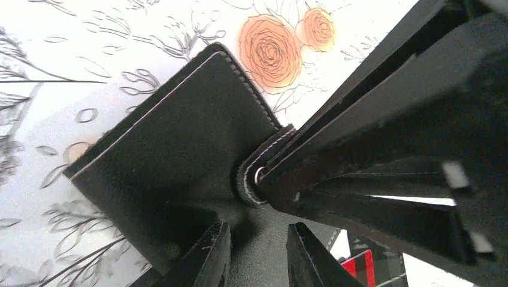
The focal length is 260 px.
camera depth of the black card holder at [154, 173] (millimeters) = 86
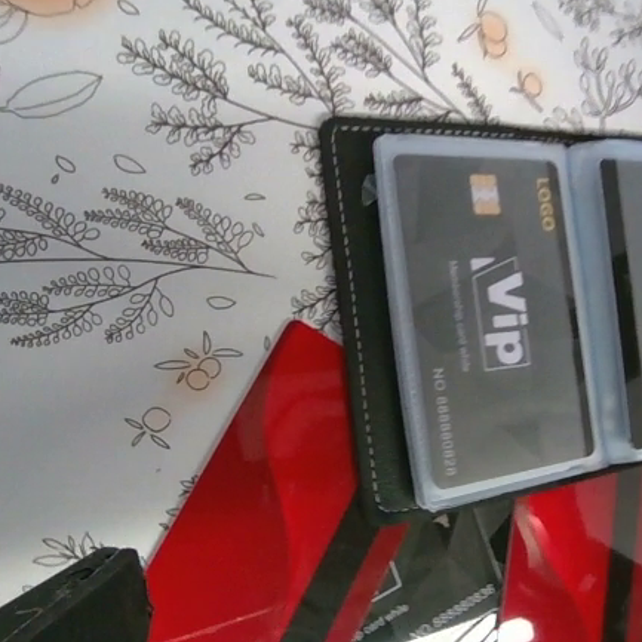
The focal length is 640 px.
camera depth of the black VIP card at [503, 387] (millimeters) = 171
